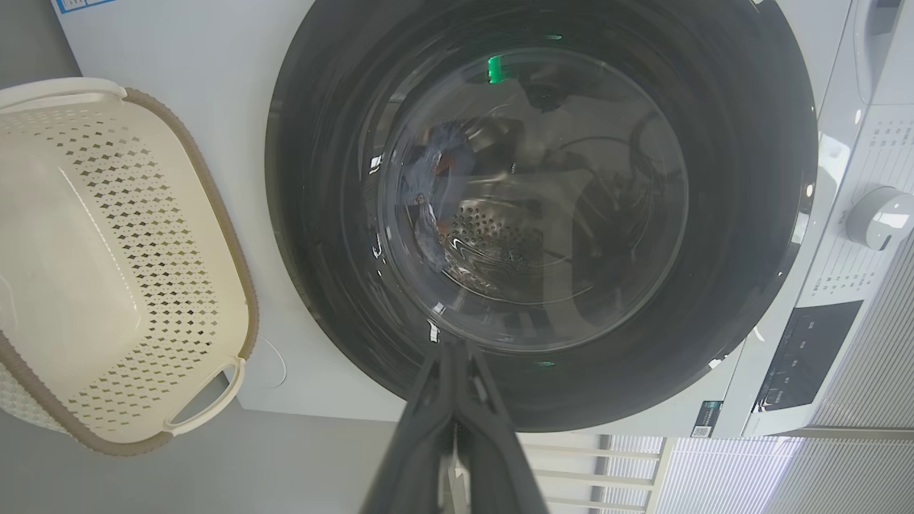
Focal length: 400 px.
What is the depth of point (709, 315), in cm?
36.3
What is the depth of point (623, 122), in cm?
35.5
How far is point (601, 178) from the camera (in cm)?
38.3
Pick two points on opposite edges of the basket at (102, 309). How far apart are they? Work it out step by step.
True size ≈ 29.9 cm
Edge pixels: (102, 80), (102, 452)
Size in the image = 452 - 80 = 372 px
